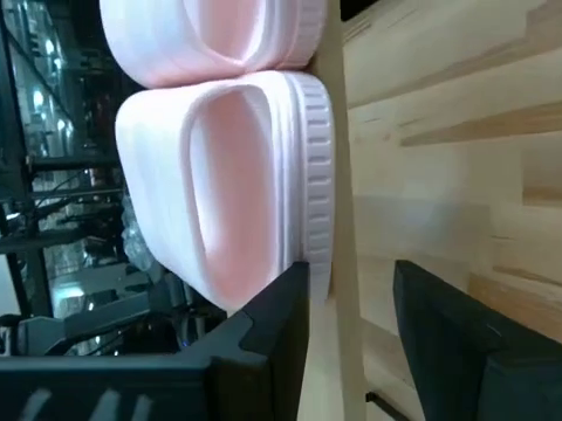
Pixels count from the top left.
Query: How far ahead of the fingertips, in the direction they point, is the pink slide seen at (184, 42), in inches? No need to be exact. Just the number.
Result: 2
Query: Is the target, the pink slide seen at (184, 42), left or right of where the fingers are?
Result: left
